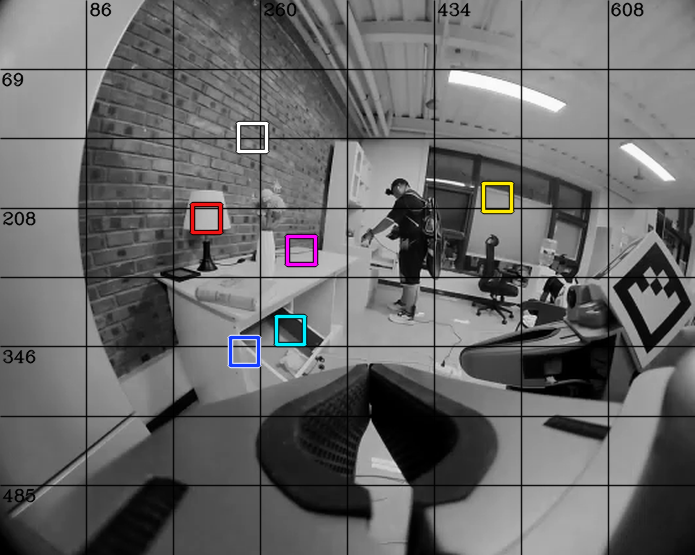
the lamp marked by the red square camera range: 720 millimetres
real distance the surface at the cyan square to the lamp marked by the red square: 615 millimetres
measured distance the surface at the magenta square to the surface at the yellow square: 3525 millimetres
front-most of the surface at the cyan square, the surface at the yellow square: The surface at the cyan square
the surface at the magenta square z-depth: 1604 millimetres
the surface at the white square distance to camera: 1010 millimetres
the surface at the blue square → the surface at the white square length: 1209 millimetres
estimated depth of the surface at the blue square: 613 millimetres
